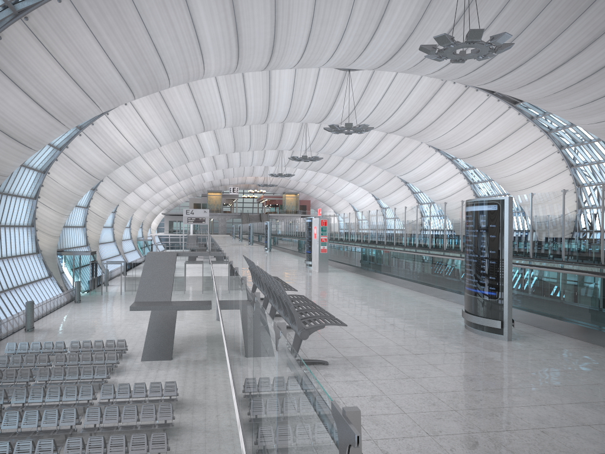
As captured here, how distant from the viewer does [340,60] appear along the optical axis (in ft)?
107

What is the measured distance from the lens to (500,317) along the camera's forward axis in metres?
6.87

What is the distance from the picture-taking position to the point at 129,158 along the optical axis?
153 feet

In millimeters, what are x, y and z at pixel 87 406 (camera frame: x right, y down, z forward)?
(-7226, 6033, 17628)

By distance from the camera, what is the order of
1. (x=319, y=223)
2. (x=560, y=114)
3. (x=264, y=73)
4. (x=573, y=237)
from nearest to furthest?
(x=573, y=237) → (x=319, y=223) → (x=560, y=114) → (x=264, y=73)

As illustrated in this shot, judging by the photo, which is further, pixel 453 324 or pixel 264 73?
pixel 264 73

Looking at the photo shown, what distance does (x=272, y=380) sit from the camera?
2.15m

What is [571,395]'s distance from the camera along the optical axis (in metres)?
4.57

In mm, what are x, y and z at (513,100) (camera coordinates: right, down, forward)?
(18085, -10801, 44863)

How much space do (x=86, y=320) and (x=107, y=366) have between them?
48.6 ft

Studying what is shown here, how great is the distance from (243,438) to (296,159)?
55.9 metres

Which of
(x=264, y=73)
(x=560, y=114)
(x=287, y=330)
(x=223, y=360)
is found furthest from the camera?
(x=264, y=73)

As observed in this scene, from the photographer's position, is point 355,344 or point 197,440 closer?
point 355,344

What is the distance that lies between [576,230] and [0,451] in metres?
14.6

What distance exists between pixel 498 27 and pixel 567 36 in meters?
3.94

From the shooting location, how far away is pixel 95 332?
3194 cm

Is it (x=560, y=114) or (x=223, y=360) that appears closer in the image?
(x=223, y=360)

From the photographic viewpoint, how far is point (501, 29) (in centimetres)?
2859

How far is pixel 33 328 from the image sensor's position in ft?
106

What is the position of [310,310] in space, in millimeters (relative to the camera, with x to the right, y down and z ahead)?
(95, 993, 6226)

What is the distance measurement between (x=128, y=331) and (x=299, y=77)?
77.8ft

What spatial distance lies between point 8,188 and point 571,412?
3899 cm

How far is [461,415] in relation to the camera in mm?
4066
